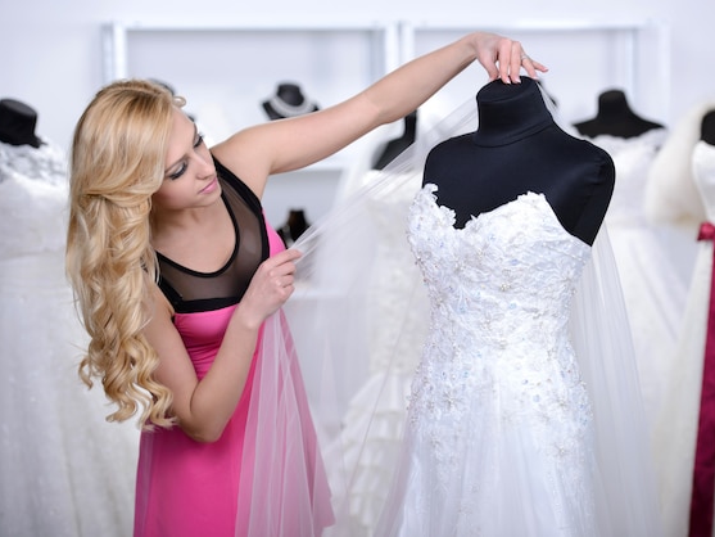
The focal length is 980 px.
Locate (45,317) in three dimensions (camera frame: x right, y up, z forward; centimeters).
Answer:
(-96, -15, 303)

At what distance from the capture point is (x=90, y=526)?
9.63ft

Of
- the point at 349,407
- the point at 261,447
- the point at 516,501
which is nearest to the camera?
the point at 516,501

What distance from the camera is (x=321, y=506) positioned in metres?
1.85

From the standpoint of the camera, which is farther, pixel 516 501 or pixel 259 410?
pixel 259 410

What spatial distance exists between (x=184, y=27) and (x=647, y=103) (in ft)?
7.23

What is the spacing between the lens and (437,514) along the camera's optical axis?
1.62m

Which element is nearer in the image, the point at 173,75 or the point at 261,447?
the point at 261,447

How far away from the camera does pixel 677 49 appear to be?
489cm

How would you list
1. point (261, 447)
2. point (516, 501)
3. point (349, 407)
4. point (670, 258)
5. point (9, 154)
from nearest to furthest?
1. point (516, 501)
2. point (261, 447)
3. point (349, 407)
4. point (9, 154)
5. point (670, 258)

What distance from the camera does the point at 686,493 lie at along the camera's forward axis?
2.86 meters

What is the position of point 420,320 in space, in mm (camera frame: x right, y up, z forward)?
(157, -129, 2446)

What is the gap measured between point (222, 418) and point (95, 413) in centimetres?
140

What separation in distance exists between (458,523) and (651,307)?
223 cm

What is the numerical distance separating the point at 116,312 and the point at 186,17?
9.97 ft

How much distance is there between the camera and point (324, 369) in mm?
1962

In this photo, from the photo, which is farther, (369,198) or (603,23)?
(603,23)

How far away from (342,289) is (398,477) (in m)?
0.46

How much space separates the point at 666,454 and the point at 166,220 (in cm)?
187

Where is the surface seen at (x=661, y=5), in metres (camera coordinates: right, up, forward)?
(1.51, 1.30, 4.86)

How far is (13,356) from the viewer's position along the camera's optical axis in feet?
9.71

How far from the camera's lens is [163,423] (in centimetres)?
174

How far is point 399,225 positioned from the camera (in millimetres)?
2700
